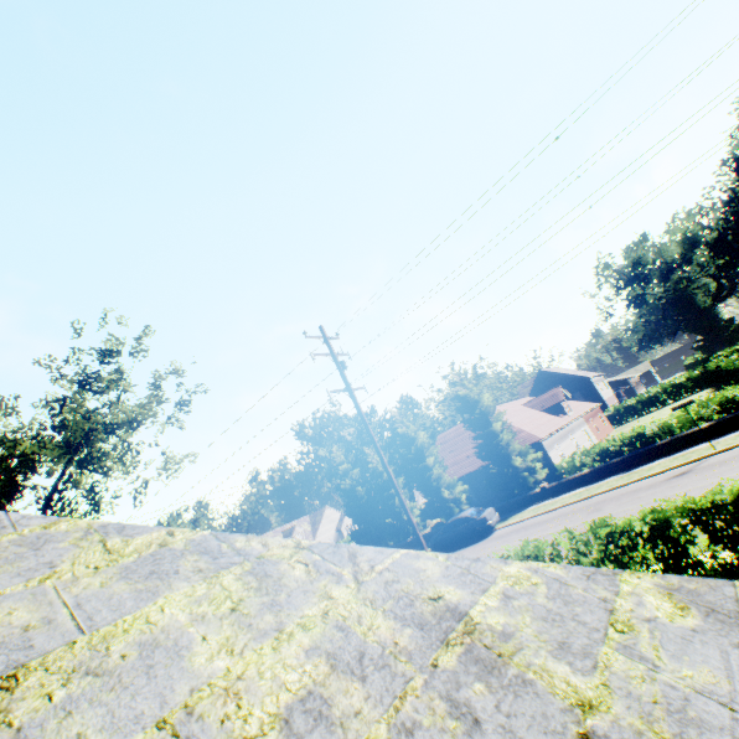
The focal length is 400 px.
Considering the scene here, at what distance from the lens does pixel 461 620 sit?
3.98ft

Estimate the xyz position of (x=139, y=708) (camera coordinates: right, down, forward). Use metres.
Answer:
(-0.50, 0.75, 0.86)

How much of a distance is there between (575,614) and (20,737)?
1469 millimetres

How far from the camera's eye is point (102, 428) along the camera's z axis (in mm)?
20876

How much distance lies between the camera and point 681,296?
72.5 meters

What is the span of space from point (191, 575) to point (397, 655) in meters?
0.71

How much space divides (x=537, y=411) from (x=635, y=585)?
4200cm

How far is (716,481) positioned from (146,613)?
19.0m

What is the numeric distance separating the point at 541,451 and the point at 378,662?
29.7 metres

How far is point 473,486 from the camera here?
1297 inches

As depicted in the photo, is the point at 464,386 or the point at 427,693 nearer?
the point at 427,693

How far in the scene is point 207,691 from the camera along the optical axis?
2.99 feet

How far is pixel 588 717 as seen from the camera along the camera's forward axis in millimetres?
936

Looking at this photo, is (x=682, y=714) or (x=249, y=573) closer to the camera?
(x=682, y=714)

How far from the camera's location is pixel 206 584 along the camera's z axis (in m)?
1.27

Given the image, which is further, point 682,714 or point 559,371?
point 559,371

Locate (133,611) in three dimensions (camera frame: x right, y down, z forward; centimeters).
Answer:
(-68, 70, 112)

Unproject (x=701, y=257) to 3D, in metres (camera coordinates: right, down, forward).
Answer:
(47.62, -15.91, 57.38)

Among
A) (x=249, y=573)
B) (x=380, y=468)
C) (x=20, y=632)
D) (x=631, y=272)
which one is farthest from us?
(x=631, y=272)

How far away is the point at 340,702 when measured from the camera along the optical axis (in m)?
0.91

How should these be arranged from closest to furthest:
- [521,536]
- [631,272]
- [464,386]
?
[521,536] → [464,386] → [631,272]

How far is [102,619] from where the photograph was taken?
1.09 metres

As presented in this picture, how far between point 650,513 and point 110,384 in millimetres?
25167
